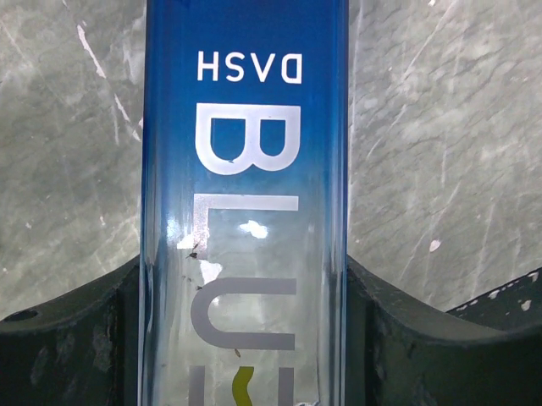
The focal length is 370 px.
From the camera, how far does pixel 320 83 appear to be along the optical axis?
0.102 metres

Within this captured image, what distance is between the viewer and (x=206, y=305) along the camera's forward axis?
99mm

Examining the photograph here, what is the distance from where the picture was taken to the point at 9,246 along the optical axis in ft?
0.795

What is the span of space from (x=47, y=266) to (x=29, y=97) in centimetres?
11.4

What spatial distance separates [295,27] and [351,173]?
0.178 meters

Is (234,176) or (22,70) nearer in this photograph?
(234,176)

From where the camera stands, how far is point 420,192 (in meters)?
0.285

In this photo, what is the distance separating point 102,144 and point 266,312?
0.599 feet

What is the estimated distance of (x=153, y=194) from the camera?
100mm

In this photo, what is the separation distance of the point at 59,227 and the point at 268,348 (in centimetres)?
20.5

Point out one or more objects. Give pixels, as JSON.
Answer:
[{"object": "blue square-sided glass bottle", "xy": [246, 152]}]

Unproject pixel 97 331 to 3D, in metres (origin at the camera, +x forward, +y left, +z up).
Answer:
(0.077, 0.037, -0.028)

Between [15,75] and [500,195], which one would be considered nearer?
[15,75]

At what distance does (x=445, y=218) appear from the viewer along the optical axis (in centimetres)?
29.7

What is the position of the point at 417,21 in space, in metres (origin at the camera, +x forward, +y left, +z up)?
(0.242, -0.097, 0.120)

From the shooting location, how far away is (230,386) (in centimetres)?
9.8

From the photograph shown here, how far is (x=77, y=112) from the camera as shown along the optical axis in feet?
0.732

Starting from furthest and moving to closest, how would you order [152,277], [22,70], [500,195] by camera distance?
1. [500,195]
2. [22,70]
3. [152,277]
